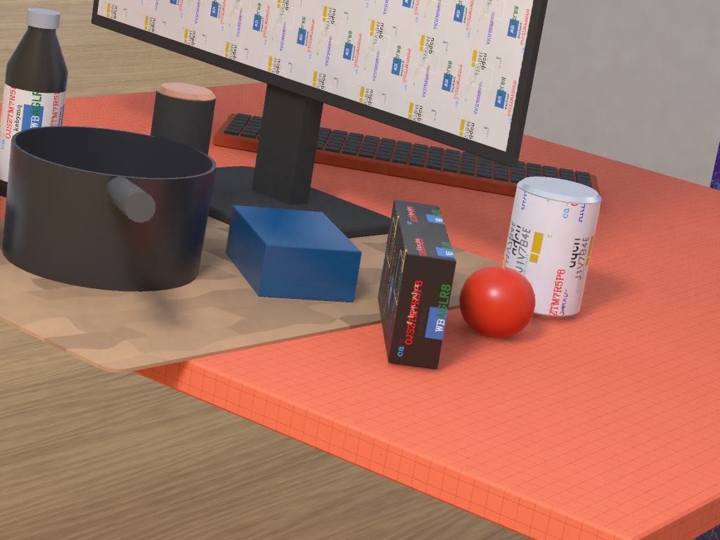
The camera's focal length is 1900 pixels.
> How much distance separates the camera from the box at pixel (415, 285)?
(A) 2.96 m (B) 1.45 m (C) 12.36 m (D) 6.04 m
(B) 1.45 m
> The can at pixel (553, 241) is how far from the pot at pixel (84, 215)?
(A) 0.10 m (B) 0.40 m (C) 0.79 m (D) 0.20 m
(B) 0.40 m
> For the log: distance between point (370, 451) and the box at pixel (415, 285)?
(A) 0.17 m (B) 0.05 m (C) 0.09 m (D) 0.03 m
(A) 0.17 m
